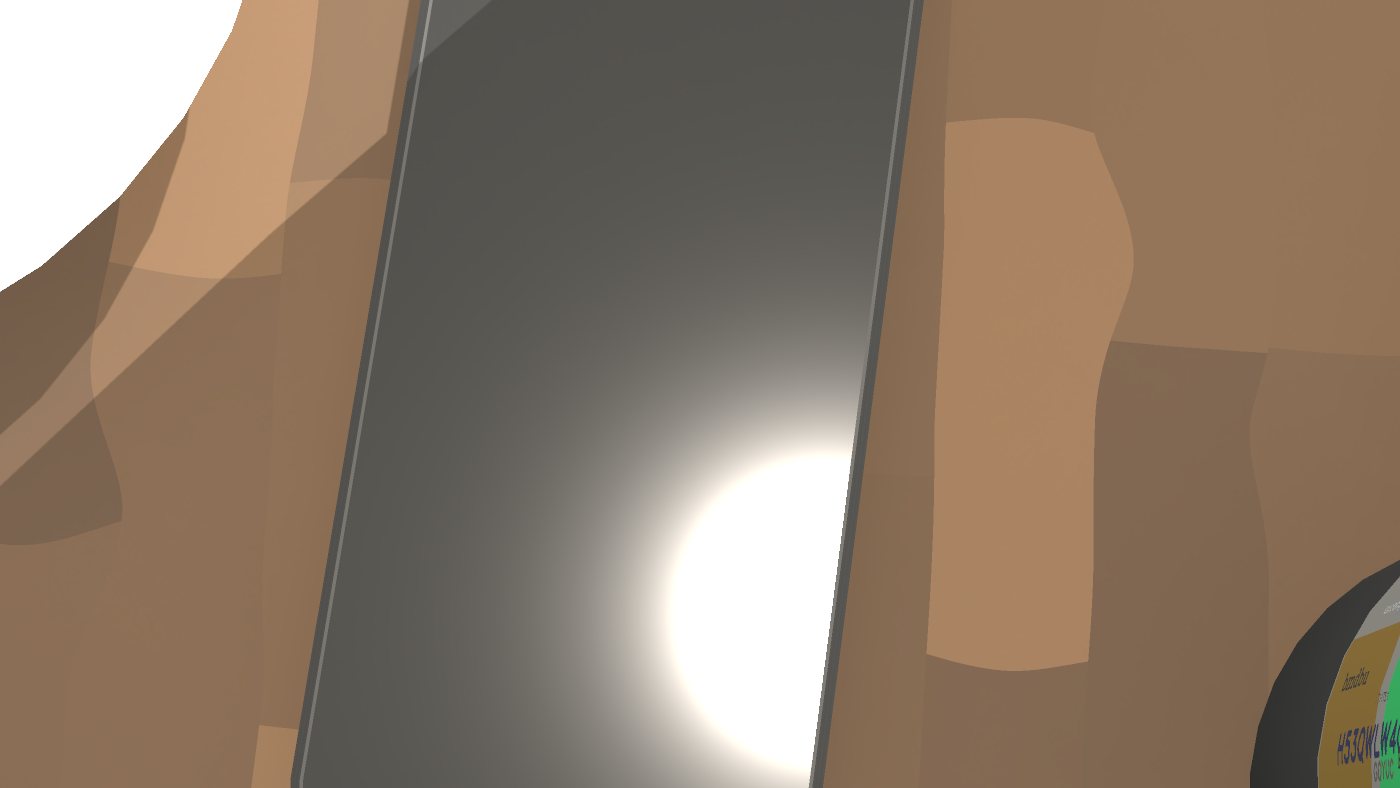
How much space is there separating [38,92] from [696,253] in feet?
0.32

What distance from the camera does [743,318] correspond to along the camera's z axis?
36.8 cm

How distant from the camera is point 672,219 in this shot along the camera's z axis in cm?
37.0

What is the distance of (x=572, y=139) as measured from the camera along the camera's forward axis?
0.37m

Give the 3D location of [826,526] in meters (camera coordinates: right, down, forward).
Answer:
(0.018, 0.018, 0.362)

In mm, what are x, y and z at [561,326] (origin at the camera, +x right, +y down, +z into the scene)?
(-20, -10, 367)

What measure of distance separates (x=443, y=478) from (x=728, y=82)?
0.07 meters

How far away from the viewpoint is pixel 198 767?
0.36m

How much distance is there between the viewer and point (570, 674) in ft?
1.18

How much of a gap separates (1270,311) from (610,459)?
9.8 cm

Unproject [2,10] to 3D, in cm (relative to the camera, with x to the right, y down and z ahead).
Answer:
(-10.2, -5.6, 38.0)

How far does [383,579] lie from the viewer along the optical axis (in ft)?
1.18

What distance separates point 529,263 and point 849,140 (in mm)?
49

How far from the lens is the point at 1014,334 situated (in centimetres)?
37.6

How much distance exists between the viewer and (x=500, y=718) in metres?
0.36

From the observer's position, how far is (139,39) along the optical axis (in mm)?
366

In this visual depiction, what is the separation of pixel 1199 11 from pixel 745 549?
0.349ft
